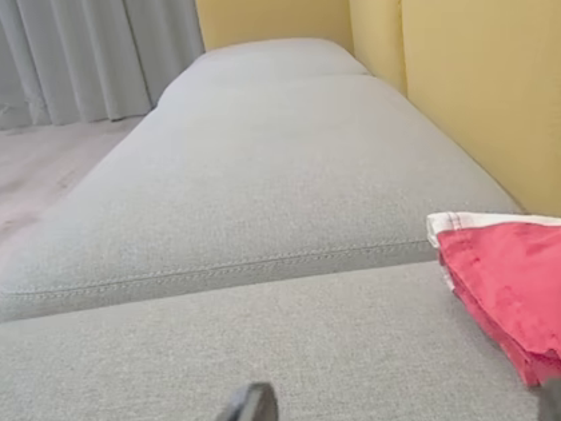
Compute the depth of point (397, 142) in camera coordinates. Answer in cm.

The camera is 87.3 cm from point (397, 142).

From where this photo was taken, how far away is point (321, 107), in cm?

About 115.3 cm from the camera.

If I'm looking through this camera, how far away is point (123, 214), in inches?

Close to 29.0 in.

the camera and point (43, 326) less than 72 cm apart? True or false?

True.

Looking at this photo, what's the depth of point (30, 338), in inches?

The camera is 16.8 in from point (30, 338).

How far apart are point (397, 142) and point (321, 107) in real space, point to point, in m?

Just about 0.302 m.

